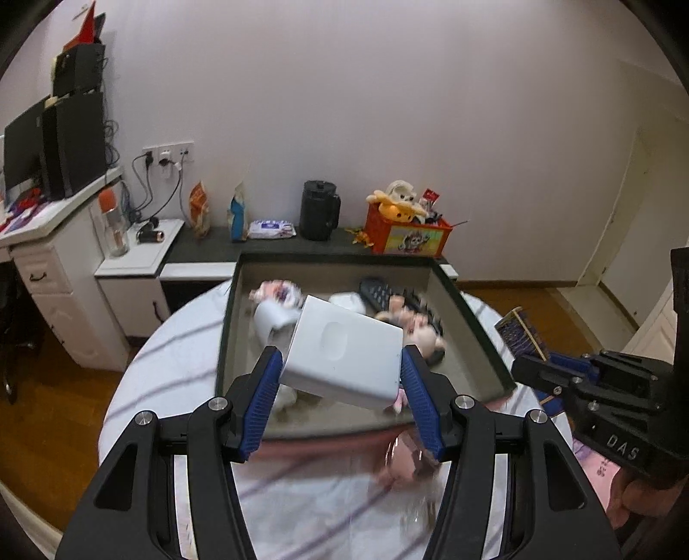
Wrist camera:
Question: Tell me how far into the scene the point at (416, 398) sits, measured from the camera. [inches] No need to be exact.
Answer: 4 inches

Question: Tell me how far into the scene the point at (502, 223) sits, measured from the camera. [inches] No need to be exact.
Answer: 55 inches

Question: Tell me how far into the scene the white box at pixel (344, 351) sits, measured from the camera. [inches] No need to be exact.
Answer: 4 inches

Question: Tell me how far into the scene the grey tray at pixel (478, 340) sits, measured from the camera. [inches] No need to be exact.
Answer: 11 inches

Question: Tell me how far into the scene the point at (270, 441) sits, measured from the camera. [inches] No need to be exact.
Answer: 6 inches

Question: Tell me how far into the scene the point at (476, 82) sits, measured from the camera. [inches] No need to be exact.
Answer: 33 inches

